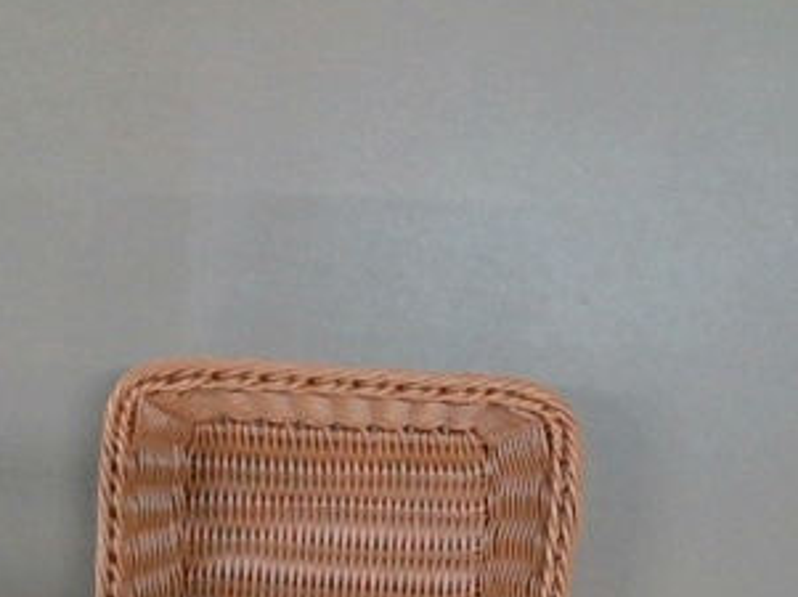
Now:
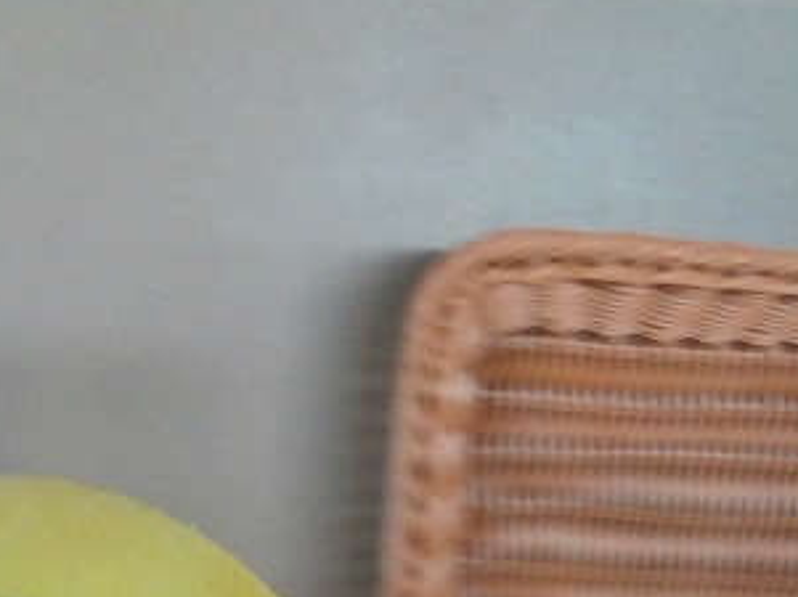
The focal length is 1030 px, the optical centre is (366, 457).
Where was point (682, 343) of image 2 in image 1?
[333, 428]
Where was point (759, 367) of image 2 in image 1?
[391, 444]
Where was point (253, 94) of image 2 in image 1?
[36, 272]
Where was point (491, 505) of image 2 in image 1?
[202, 538]
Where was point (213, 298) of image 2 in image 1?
[13, 401]
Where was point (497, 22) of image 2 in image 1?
[193, 220]
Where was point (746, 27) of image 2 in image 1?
[367, 215]
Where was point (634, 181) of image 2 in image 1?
[294, 319]
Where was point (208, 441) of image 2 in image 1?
[12, 493]
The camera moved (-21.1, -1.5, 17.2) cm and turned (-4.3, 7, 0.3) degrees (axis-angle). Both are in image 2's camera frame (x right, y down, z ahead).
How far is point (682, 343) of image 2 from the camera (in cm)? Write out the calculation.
In image 1: (333, 428)
Lens distortion: small
Corrected for the turn = (333, 428) rotated by (4.3, -7, -0.3) degrees = (205, 350)
Shift in x = 205 - 682 = -477 px
Pixels from centre = 205 - 366 = -161 px
Depth = (focal length * move right - pixels from centre * move ahead) / shift = (1030 * (-21.1) - (-161) * 17.2) / (-477) = (-21733 - (-2769.2)) / (-477) = -18963.8 / (-477) = 39.8 cm
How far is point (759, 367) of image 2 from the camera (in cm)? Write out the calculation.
In image 1: (391, 444)
Lens distortion: small
Corrected for the turn = (391, 444) rotated by (4.3, -7, -0.3) degrees = (264, 366)
Shift in x = 264 - 759 = -495 px
Pixels from centre = 264 - 366 = -102 px
Depth = (focal length * move right - pixels from centre * move ahead) / shift = (1030 * (-21.1) - (-102) * 17.2) / (-495) = (-21733 - (-1754.4)) / (-495) = -19978.6 / (-495) = 40.4 cm
